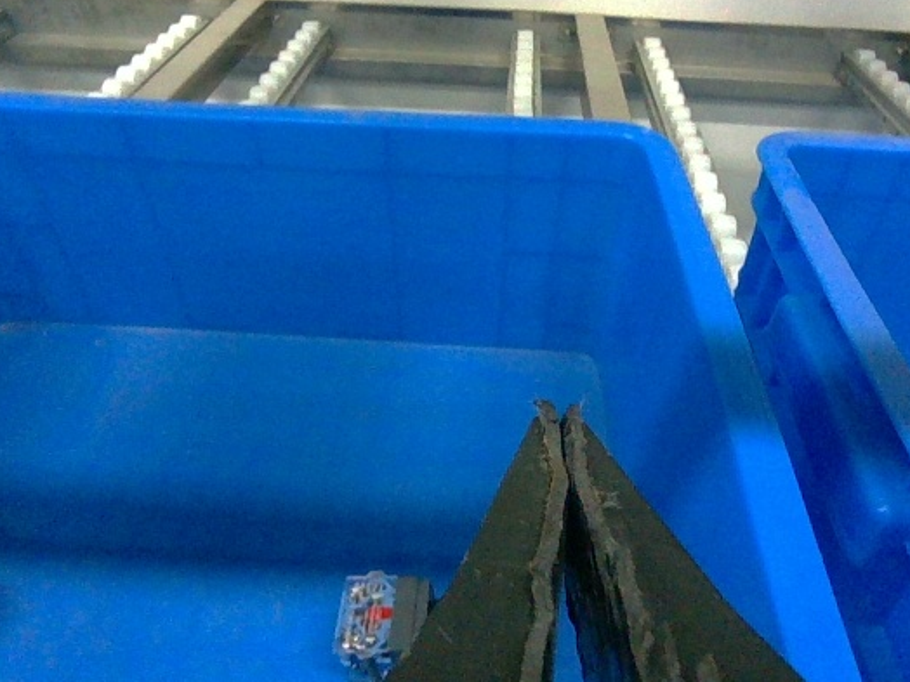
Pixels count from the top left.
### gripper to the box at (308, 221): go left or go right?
left

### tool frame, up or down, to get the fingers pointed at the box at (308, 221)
down

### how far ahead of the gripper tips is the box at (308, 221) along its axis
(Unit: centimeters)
28.5 centimeters

